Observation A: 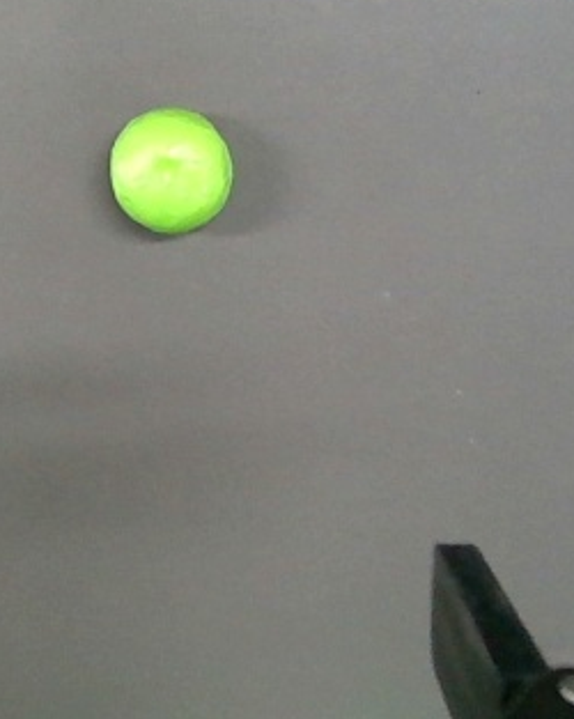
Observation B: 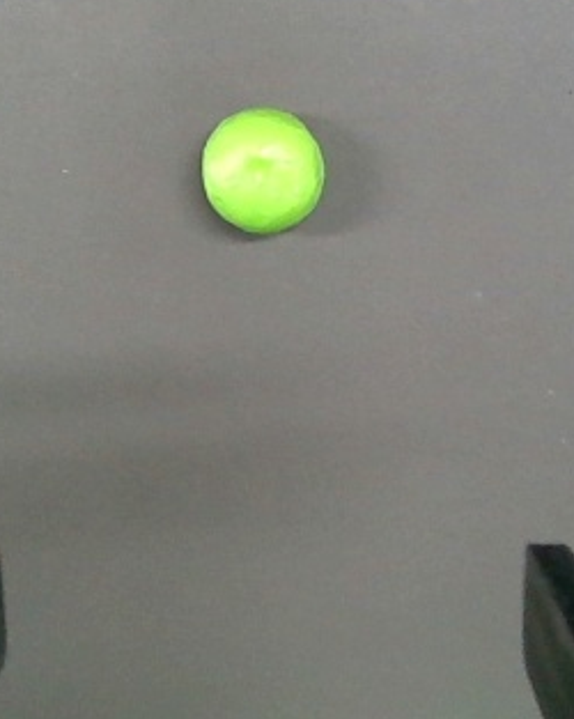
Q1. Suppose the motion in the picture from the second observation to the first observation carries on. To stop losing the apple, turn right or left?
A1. left

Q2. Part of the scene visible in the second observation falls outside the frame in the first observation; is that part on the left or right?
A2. left

